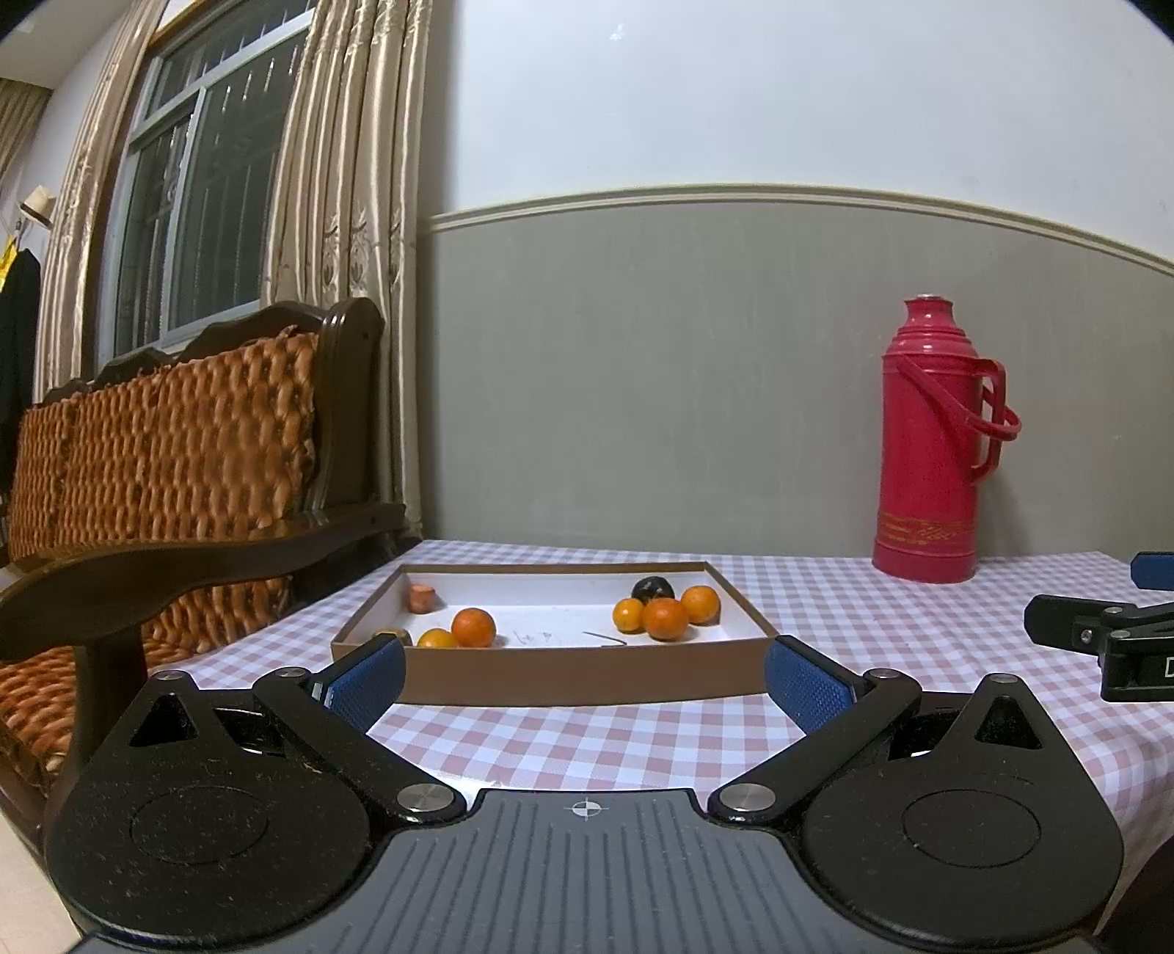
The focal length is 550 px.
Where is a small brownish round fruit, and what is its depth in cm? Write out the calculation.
Position in the image: (666, 621)
Opposite edges: (643, 619), (688, 619)
Size in the image = 688 - 643 = 45 px
Physical size ~ 4.0 cm
Depth = focal length * physical size / size in the image = 550 * 4.0 / 45 = 48.9 cm
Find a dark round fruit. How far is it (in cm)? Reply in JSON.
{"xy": [650, 588], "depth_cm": 52.6}
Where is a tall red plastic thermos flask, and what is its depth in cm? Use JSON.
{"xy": [935, 376], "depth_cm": 56.4}
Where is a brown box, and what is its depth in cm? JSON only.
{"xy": [556, 650], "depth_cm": 36.4}
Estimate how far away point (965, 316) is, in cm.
66.7
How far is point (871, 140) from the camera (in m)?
0.672
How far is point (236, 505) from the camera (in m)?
0.736
